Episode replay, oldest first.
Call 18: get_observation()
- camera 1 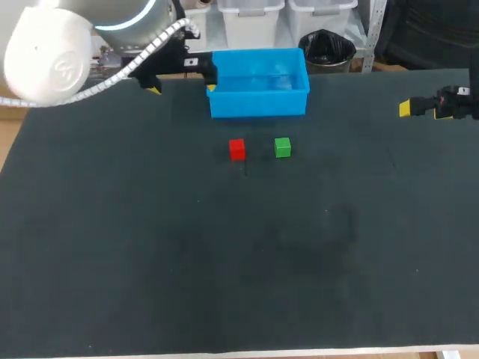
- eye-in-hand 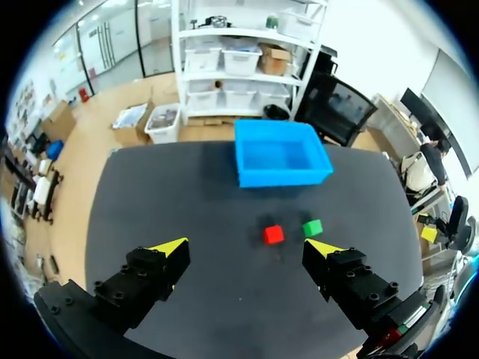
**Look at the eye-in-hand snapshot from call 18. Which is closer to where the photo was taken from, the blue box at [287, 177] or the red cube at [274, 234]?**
the red cube

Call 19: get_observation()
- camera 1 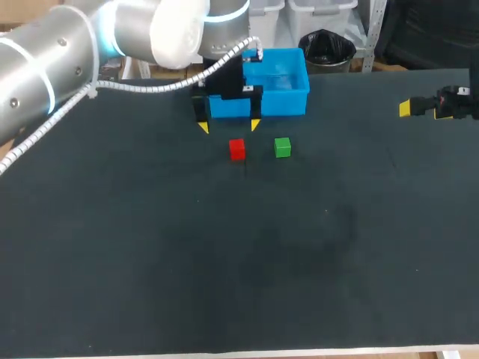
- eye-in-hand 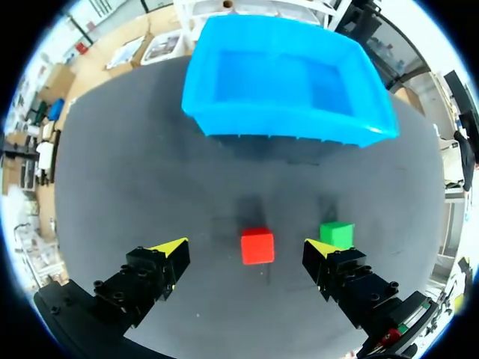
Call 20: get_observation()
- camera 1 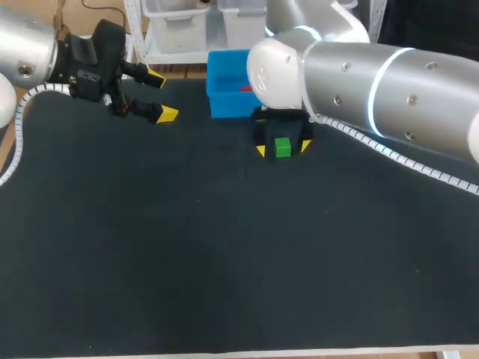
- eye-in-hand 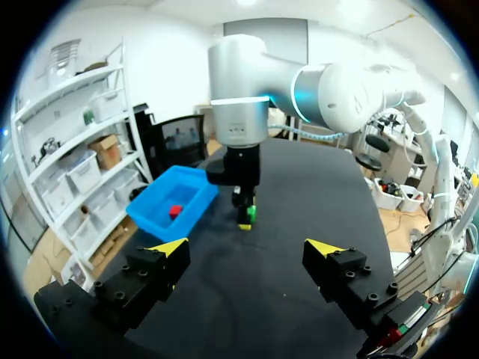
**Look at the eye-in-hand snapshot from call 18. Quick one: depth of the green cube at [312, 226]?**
around 31.0 cm

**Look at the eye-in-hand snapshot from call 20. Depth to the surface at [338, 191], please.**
around 47.6 cm

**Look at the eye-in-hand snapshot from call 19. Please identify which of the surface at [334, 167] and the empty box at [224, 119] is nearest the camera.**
the empty box at [224, 119]

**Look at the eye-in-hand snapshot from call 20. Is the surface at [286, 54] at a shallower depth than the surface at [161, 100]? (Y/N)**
N

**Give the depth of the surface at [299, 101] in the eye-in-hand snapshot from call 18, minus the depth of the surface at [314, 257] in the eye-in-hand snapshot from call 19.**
125.9 cm

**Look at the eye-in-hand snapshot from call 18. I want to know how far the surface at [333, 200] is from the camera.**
around 38.4 cm

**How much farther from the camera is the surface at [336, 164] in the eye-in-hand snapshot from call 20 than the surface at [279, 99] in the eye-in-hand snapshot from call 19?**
45.2 cm

